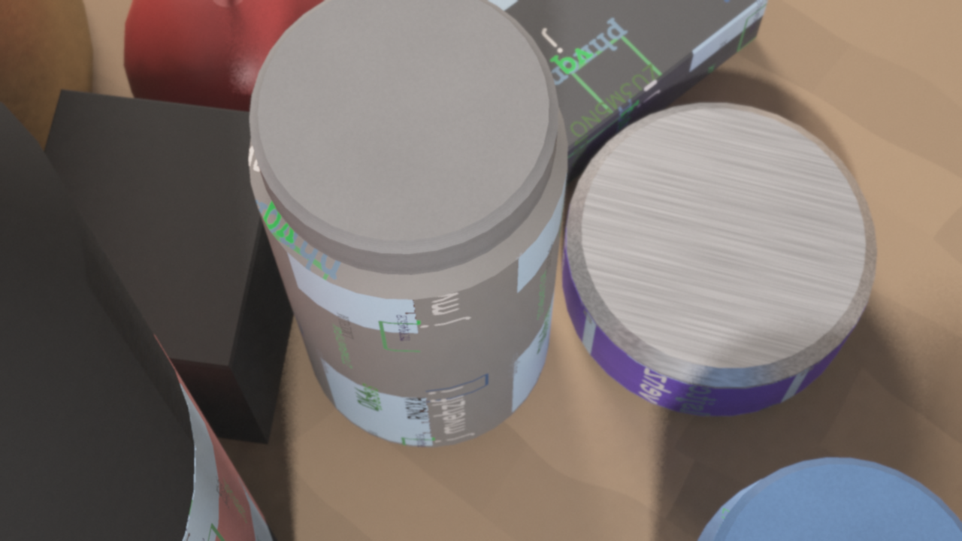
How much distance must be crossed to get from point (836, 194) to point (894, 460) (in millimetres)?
77

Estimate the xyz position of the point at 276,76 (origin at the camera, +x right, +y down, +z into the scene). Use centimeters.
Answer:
(-4.2, -4.0, 31.6)

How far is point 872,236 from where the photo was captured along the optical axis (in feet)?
1.371

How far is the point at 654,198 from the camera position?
1.376 ft

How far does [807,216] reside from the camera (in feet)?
1.368

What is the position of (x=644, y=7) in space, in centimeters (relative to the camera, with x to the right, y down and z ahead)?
(4.8, -7.8, 45.3)

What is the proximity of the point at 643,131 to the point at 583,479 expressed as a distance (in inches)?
3.88

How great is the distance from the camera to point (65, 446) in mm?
195

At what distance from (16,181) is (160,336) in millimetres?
180

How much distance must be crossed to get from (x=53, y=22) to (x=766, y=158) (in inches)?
7.95

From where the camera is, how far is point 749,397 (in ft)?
1.353

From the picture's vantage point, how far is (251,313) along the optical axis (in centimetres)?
38.3

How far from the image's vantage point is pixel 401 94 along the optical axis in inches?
12.35

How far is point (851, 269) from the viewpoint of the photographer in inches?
16.18

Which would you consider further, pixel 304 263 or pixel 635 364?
pixel 635 364

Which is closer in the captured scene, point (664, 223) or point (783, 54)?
point (664, 223)

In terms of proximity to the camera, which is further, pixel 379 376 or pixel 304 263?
pixel 379 376

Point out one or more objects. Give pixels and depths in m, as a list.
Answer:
- jar (413, 208): 0.304 m
